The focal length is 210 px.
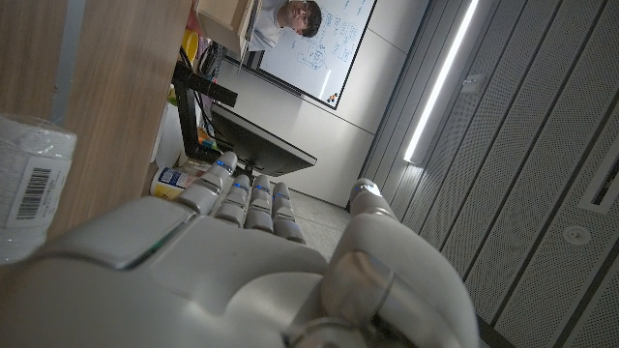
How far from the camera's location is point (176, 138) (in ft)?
2.661

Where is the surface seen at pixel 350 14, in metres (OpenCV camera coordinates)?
(0.393, -1.325, 1.859)

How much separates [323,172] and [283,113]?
724mm

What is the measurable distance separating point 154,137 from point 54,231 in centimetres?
23.9

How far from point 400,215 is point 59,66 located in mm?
1934

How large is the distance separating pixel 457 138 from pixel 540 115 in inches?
16.59

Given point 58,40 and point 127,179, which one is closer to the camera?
point 58,40

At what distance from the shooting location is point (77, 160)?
260 millimetres

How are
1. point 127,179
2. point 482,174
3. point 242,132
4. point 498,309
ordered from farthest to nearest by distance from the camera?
1. point 482,174
2. point 498,309
3. point 242,132
4. point 127,179

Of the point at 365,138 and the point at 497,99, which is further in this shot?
the point at 365,138

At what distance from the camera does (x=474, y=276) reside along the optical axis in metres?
1.194

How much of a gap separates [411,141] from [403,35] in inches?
48.86

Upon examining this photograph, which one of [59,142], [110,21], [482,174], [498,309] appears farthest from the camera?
[482,174]

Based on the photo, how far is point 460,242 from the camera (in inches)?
51.67

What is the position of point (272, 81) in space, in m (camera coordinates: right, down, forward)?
(-0.300, -0.819, 1.944)

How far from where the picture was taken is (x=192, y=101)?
0.561m

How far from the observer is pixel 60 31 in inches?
7.52

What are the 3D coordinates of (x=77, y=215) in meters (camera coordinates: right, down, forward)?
(-0.309, 0.045, 0.291)

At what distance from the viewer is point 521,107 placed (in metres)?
1.225

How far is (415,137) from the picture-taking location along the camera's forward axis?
5.683ft

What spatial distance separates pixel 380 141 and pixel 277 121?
1127mm

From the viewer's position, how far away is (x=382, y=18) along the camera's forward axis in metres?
2.175

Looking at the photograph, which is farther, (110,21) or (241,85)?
(241,85)
